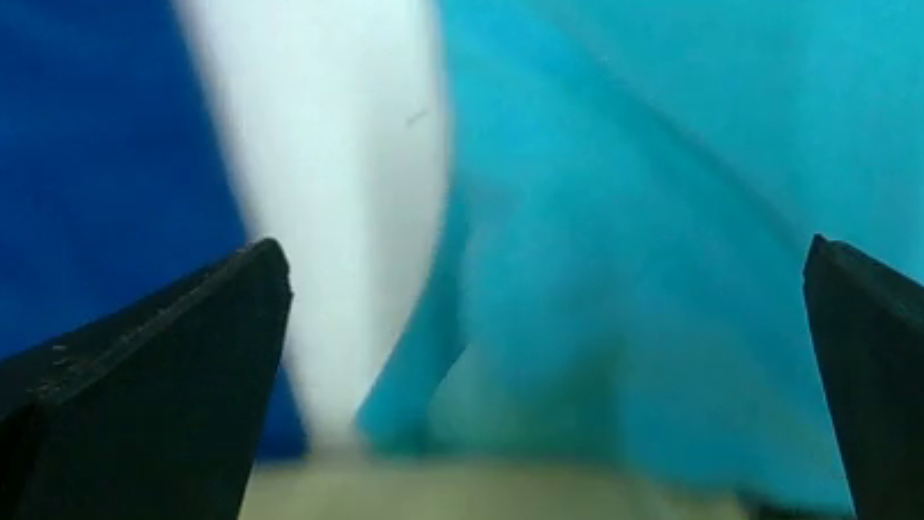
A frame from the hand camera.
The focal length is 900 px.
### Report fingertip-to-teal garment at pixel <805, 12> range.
Distance from the claw tips to the teal garment at pixel <805, 12> is estimated at 10.9 cm.

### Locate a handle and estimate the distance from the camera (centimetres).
There isn't a handle in this view.

